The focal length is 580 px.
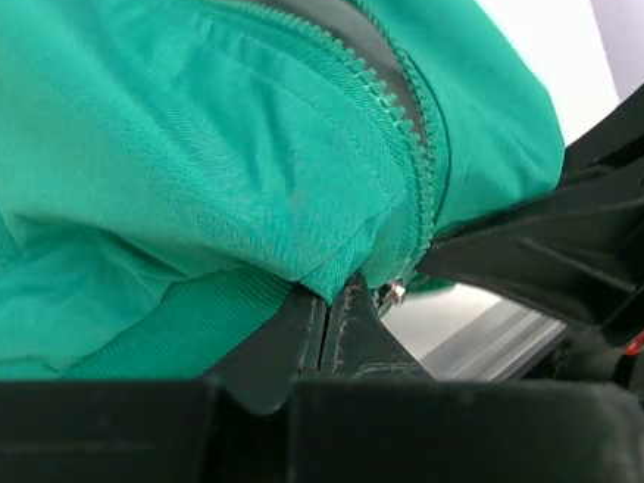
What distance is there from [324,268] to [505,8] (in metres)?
0.467

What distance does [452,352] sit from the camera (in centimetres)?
43.5

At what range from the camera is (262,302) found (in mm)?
146

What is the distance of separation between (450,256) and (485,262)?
14mm

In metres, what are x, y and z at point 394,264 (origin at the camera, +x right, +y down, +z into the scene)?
(0.019, 0.006, 0.148)

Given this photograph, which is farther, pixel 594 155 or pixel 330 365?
pixel 594 155

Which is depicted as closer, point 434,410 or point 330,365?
point 434,410

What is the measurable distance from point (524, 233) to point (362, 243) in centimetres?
8.2

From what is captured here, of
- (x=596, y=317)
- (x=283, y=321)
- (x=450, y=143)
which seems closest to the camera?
(x=283, y=321)

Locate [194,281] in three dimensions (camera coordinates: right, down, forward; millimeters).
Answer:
(-33, 10, 153)

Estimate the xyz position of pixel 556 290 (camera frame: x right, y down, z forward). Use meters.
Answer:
(0.087, 0.018, 0.210)

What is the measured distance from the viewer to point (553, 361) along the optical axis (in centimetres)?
47.9

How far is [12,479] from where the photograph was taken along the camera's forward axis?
33mm

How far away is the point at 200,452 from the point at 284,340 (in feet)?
0.192

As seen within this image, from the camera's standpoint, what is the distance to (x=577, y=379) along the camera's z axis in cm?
46.0

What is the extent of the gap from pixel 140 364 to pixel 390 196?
0.081 meters

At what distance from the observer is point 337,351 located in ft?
0.304

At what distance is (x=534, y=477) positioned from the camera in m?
0.031

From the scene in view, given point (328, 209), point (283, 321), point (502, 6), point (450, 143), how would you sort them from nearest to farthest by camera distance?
point (283, 321) → point (328, 209) → point (450, 143) → point (502, 6)

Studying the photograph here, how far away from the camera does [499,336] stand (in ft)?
1.522

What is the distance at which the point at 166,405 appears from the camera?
36 millimetres

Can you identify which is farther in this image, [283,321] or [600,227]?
[600,227]

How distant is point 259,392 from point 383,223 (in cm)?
7.1
